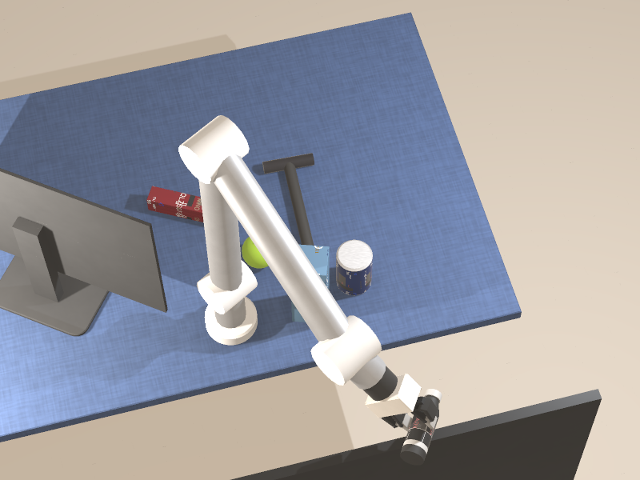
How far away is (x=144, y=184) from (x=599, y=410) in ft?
4.760

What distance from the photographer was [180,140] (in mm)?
3487

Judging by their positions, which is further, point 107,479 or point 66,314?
point 107,479

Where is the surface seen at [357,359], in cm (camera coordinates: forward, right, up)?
(264.1, 6.2, -19.9)

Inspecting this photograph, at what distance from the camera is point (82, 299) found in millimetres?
3276

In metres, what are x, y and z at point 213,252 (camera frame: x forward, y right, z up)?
(2.951, -0.199, -0.023)

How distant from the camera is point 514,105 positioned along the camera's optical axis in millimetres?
4661

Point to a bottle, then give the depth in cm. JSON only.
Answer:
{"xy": [420, 434], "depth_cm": 274.5}

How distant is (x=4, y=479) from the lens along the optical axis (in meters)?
4.079

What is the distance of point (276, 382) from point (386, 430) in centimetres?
32.3

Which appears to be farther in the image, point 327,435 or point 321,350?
point 327,435

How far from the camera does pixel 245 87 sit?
11.672 ft

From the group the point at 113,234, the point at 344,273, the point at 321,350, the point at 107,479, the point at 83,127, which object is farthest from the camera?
the point at 107,479

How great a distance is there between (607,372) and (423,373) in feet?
1.606

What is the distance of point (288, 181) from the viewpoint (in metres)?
3.407

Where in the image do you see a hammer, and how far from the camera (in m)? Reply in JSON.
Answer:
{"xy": [294, 189], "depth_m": 3.390}

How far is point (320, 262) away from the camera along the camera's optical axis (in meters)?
3.094

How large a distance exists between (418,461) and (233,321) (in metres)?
0.605

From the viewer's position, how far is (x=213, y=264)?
299.7 cm
